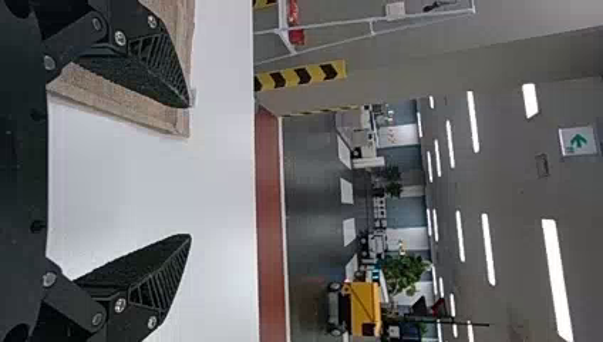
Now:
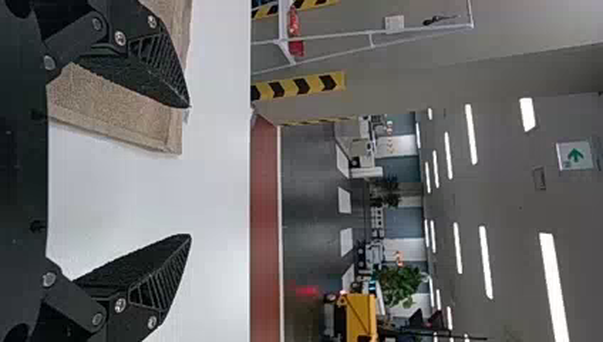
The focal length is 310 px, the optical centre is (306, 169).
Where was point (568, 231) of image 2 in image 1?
[570, 217]
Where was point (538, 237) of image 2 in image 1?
[540, 223]
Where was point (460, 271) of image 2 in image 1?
[462, 259]
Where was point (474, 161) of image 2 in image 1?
[476, 149]
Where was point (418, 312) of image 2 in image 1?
[421, 300]
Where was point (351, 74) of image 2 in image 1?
[353, 63]
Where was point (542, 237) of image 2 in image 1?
[544, 223]
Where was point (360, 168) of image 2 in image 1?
[362, 159]
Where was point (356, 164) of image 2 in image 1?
[357, 154]
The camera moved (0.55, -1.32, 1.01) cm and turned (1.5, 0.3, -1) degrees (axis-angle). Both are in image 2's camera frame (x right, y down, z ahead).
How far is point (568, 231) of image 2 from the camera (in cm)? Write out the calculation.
In image 1: (570, 217)
Lens distortion: small
With the camera's turn undone = (570, 217) rotated by (-1.5, -0.3, 1) degrees = (567, 230)
Parallax in x = 567 - 568 = -1 px, too small to triangulate
Depth by eye ~ 294.6 cm
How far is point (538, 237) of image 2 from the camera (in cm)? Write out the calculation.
In image 1: (540, 223)
Lens distortion: small
With the camera's turn undone = (540, 223) rotated by (-1.5, -0.3, 1) degrees = (538, 235)
Parallax in y = 235 - 237 = -2 px, too small to triangulate
Depth by eye ~ 353.9 cm
